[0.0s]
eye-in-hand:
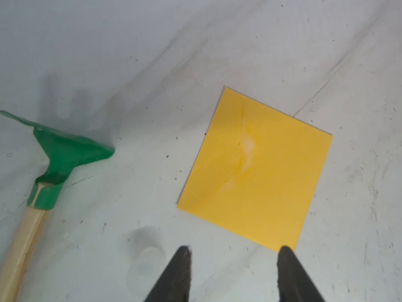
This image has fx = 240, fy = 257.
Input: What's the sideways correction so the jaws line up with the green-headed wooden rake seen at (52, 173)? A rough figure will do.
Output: left 0.16 m
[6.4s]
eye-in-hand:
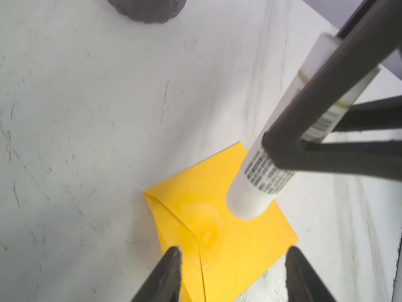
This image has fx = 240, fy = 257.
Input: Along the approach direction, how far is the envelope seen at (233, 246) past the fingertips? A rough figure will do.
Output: 0.08 m
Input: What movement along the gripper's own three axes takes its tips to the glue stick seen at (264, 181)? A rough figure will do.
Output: right 0.01 m / up 0.01 m / forward 0.03 m
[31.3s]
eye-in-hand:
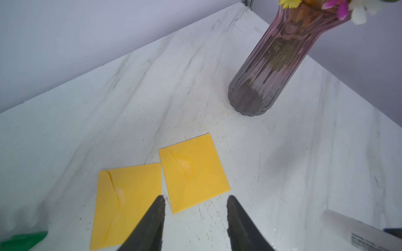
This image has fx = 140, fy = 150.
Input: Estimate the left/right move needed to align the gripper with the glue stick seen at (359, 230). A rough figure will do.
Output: right 0.16 m
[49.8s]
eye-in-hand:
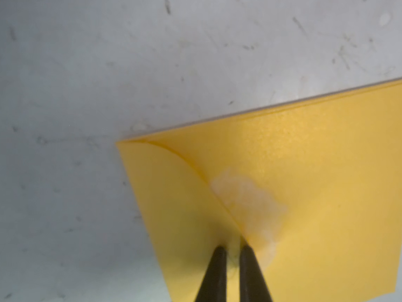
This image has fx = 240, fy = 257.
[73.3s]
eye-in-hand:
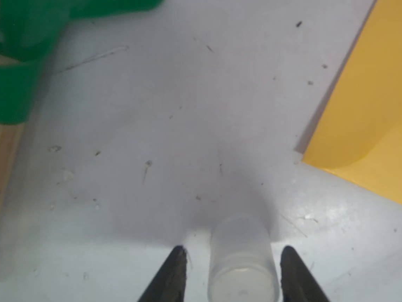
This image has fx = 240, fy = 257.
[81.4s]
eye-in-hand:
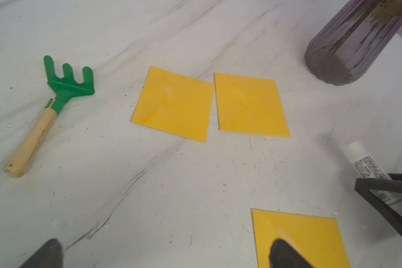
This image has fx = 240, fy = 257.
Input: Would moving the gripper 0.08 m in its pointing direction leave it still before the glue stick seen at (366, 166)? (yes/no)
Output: yes
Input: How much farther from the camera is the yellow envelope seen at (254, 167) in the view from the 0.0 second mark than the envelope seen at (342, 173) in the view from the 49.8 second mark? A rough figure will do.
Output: 0.12 m
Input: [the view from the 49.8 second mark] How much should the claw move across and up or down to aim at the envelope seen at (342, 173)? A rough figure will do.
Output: right 0.04 m / up 0.03 m
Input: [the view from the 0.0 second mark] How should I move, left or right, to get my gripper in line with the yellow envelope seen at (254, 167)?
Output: right
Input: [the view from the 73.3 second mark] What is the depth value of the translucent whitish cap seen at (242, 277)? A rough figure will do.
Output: 0.08 m
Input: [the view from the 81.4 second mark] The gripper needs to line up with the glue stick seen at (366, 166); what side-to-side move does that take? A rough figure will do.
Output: right 0.25 m
